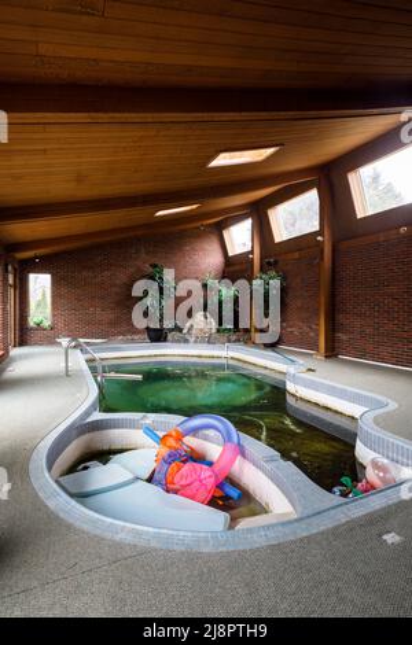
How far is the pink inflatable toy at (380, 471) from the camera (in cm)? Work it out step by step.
Endpoints: (378, 457), (378, 489)
True size ≈ 26.2 cm
Size in the image = 489 − 457 = 32 px
Focal length ≈ 390 px
Distance from the camera = focal length × true size / size in the image = 390 × 26.2 / 32 = 319.3 cm
